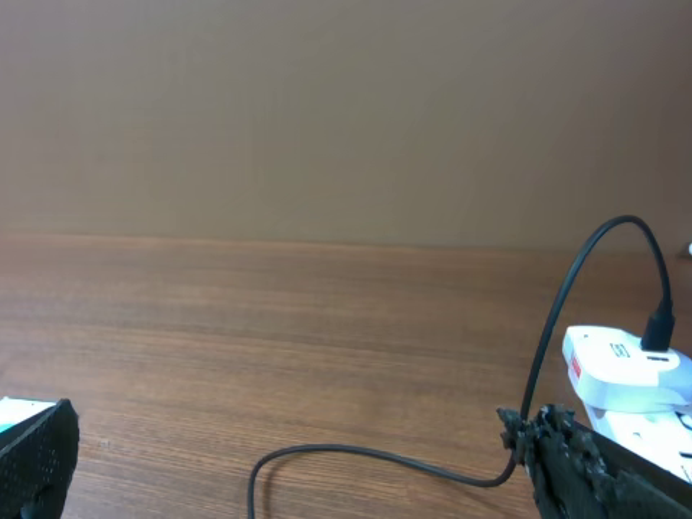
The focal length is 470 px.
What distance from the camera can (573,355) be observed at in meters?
0.36

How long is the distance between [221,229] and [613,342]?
1.653 feet

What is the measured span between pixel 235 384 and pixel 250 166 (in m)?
0.33

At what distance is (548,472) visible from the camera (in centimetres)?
9.1

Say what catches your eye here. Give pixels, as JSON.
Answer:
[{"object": "cable", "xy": [417, 464]}]

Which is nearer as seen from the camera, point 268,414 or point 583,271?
point 268,414

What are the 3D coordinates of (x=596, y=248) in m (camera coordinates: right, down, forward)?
(0.316, -0.014, 0.623)

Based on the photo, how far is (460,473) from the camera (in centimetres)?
30.5

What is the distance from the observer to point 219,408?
0.35 meters

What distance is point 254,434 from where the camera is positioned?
33.3cm

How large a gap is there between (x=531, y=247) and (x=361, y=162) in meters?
0.25

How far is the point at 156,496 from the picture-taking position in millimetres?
284

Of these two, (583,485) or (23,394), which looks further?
(23,394)

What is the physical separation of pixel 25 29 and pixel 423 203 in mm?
571

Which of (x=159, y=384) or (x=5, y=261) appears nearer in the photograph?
(x=159, y=384)

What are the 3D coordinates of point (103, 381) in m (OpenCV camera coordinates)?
(-0.208, 0.105, 0.383)

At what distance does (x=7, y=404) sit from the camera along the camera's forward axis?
0.35 meters

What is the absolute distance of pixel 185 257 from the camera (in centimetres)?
61.5
